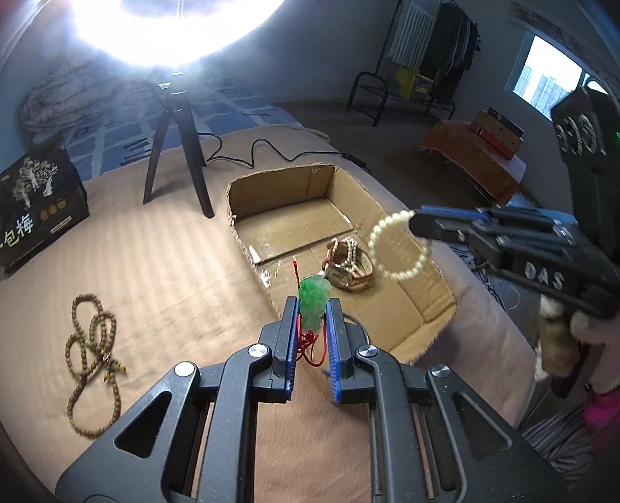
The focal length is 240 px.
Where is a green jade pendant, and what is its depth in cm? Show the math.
Pixel: (315, 287)
Edge pixels: (310, 330), (315, 275)
Span in pixels = sqrt((315 - 310)^2 + (330 - 275)^2) = 55 px
Physical span ≈ 2.9 cm
Depth = focal length * physical span / span in pixels = 240 * 2.9 / 55 = 12.7 cm
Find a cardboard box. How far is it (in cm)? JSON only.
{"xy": [285, 215], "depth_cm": 32.7}
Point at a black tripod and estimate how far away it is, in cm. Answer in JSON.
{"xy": [177, 109], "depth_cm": 22.8}
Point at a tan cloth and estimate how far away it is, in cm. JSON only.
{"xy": [171, 271], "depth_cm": 24.5}
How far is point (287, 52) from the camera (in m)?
1.293
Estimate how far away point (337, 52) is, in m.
1.464
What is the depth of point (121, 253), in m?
0.240
